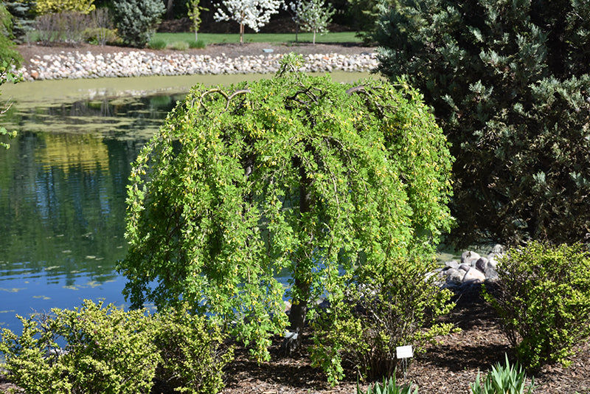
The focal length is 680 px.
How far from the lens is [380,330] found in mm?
5207

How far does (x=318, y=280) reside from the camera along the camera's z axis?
5.21m

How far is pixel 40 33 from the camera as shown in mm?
36938

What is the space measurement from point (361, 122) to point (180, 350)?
238 cm

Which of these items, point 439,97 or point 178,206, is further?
point 439,97

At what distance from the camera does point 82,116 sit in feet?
76.7

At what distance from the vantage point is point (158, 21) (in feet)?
130

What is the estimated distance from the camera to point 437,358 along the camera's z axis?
5773 millimetres

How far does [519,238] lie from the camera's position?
7059 millimetres

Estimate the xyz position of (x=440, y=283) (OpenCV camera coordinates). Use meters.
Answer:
(1.54, 0.92, 7.17)

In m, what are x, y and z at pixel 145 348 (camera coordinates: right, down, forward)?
(-1.04, 1.06, 4.74)

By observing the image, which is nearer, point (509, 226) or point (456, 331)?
point (456, 331)

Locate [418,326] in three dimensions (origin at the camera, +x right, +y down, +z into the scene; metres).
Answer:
(0.96, 1.00, 5.26)

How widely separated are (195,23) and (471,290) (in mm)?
37249

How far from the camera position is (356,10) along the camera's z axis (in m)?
43.1

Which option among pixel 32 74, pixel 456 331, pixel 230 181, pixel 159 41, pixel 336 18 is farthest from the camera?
pixel 336 18

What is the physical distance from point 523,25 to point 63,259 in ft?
22.2

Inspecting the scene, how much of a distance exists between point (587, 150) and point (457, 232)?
5.37ft

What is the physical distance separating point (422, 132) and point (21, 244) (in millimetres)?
6951

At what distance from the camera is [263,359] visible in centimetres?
550

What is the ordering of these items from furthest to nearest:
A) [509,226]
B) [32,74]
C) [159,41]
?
[159,41]
[32,74]
[509,226]

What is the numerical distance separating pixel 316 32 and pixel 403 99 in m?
42.5

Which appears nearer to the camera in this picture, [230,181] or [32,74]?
[230,181]
